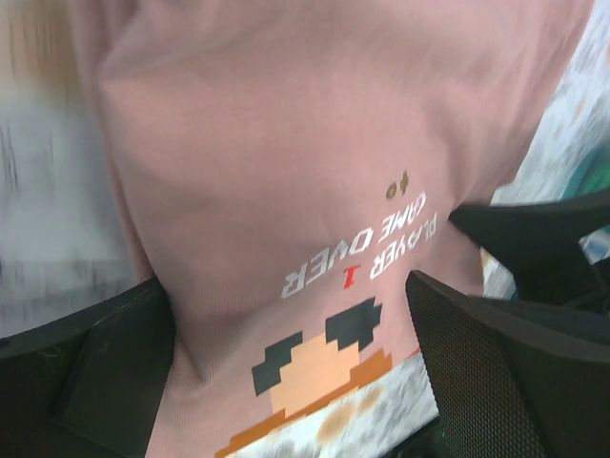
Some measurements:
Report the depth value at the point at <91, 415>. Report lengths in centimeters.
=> 8.3 centimeters.
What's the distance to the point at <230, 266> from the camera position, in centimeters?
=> 12.2 centimeters.
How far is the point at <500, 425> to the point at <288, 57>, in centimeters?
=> 11.0 centimeters.
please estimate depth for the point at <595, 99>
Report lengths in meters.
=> 0.369 meters.
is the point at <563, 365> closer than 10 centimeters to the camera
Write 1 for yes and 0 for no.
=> 1
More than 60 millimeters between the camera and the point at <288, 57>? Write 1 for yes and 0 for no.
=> 1
